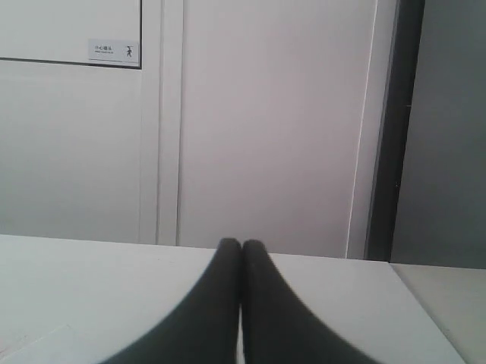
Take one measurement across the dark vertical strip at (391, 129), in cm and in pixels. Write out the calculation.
True size: about 5.6 cm
Edges: (382, 128), (407, 131)
Apparent size = sqrt((407 - 382)^2 + (131 - 128)^2) = 25 px
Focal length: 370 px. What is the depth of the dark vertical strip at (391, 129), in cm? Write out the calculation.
Depth = focal length * true size / apparent size = 370 * 5.6 / 25 = 82.9 cm
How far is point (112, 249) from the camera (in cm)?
71.8
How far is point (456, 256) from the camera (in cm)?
90.1
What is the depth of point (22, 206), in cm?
101.2
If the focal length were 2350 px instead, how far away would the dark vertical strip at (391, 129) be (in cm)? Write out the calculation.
Depth = focal length * true size / apparent size = 2350 * 5.6 / 25 = 526.4 cm
